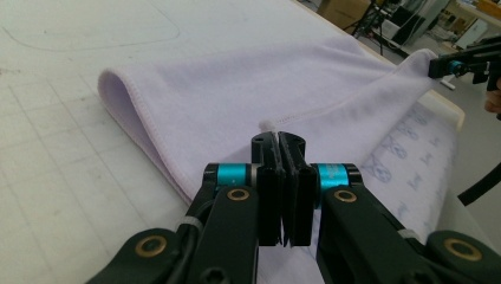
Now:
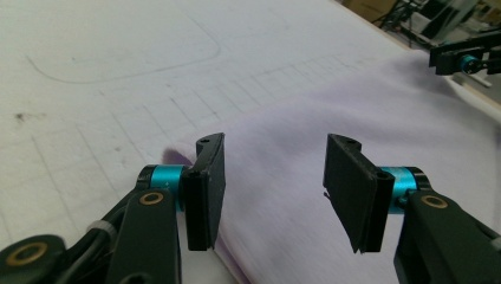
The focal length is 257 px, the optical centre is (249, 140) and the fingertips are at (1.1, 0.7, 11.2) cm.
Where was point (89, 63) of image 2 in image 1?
[59, 36]
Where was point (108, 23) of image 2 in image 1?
[77, 6]
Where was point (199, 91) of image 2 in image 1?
[158, 62]
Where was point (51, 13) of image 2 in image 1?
out of view
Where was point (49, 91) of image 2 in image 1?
[23, 54]
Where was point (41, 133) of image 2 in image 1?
[17, 83]
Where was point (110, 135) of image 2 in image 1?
[77, 89]
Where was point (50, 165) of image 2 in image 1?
[24, 105]
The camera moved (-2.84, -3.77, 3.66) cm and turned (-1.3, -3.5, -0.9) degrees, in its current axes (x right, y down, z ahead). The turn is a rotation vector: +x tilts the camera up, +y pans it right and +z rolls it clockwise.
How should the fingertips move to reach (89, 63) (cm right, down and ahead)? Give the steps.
Match in image 1: (59, 36)
Lens distortion: small
With the camera's turn undone = (59, 36) rotated by (1.3, 3.5, 0.9) degrees = (82, 31)
Parallax in y = 31 - 63 = -32 px
Pixels from centre = 31 - 140 = -109 px
Depth = (focal length · move down - pixels from centre · move ahead) / parallax = (257 · (-3.77) - (-109) · 3.66) / (-32) = (-968.89 - (-398.94)) / (-32) = -569.95 / (-32) = 17.8 cm
Right of the camera = (x - centre x) · depth / focal length = (89 - 249) · 17.8 / 257 = -11.1 cm
Down from the camera = (y - centre y) · depth / focal length = (63 - 140) · 17.8 / 257 = -5.3 cm
Offset = (right, down, depth) - fingertips = (-11.1, -5.3, 17.8) - (1.1, 0.7, 11.2) = (-12.2, -6.0, 6.6) cm
Between the fingers? no
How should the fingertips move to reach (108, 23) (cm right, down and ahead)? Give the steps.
Match in image 1: (77, 6)
Lens distortion: small
With the camera's turn undone = (77, 6) rotated by (1.3, 3.5, 0.9) degrees = (99, 1)
Parallax in y = 1 - 23 = -22 px
Pixels from centre = 1 - 140 = -139 px
Depth = (focal length · move down - pixels from centre · move ahead) / parallax = (257 · (-3.77) - (-139) · 3.66) / (-22) = (-968.89 - (-508.74)) / (-22) = -460.15 / (-22) = 20.9 cm
Right of the camera ≈ -11.7 cm
Down from the camera ≈ -9.7 cm
Offset = (right, down, depth) - fingertips = (-11.7, -9.7, 20.9) - (1.1, 0.7, 11.2) = (-12.8, -10.4, 9.7) cm
Between the fingers? no
